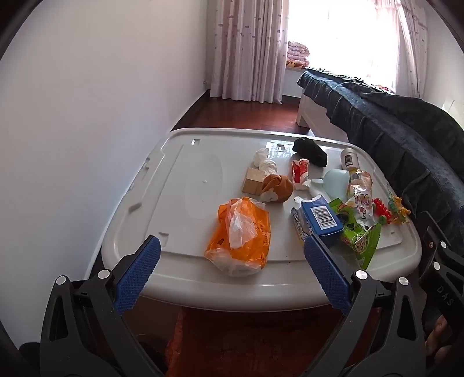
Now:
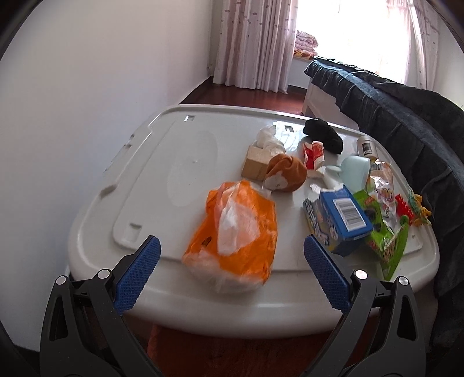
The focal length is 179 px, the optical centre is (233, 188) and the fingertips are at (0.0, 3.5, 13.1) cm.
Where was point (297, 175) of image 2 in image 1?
[285, 190]
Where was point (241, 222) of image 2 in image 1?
[244, 226]
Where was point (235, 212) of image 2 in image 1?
[239, 220]
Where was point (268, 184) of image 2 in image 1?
[263, 198]
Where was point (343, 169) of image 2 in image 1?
[325, 181]
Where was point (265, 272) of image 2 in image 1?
[262, 260]
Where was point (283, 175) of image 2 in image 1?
[274, 190]
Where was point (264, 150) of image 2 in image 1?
[259, 170]
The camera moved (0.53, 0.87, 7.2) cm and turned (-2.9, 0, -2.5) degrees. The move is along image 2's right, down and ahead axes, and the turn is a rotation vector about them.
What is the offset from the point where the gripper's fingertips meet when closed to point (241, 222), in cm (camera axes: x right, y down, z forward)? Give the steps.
Match in image 1: (244, 226)
Lens distortion: small
With the camera's turn undone = (244, 226) rotated by (2.9, 0, 2.5) degrees = (242, 217)
Disparity in y = 217 - 222 = -5 px, too small to triangulate
Depth: about 13.9 cm
Right of the camera = (x - centre x) * depth / focal length = (241 - 233) * 13.9 / 179 = 0.6 cm
Down from the camera = (y - centre y) * depth / focal length = (222 - 188) * 13.9 / 179 = 2.6 cm
Offset = (right, down, depth) - fingertips = (0.6, 2.6, 13.9) - (0.0, 3.5, 13.1) = (0.6, -0.9, 0.8) cm
Would closing now pinch that exact spot? maybe
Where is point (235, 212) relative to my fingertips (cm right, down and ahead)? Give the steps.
Match in image 1: (239, 220)
Lens distortion: small
With the camera's turn undone = (239, 220) rotated by (2.9, 0, 2.5) degrees = (238, 211)
Disparity in x = 238 - 235 = 3 px, too small to triangulate
Depth: about 14.5 cm
Right of the camera = (x - centre x) * depth / focal length = (235 - 233) * 14.5 / 179 = 0.2 cm
Down from the camera = (y - centre y) * depth / focal length = (212 - 188) * 14.5 / 179 = 1.9 cm
Offset = (right, down, depth) - fingertips = (0.2, 1.9, 14.5) - (0.0, 3.5, 13.1) = (0.2, -1.6, 1.4) cm
Would closing now pinch that exact spot? no
